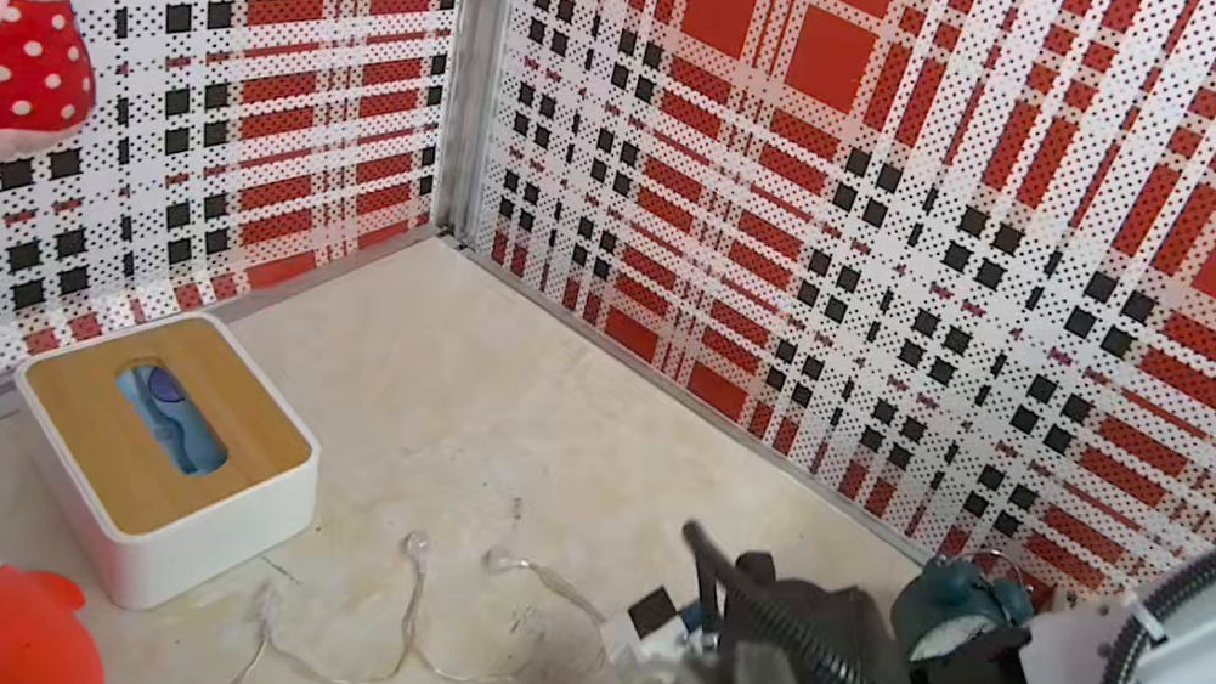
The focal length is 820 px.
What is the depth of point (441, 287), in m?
0.838
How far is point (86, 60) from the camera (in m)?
0.491
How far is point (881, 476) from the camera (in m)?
0.810
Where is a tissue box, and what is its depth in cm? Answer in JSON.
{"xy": [165, 518], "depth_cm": 49.1}
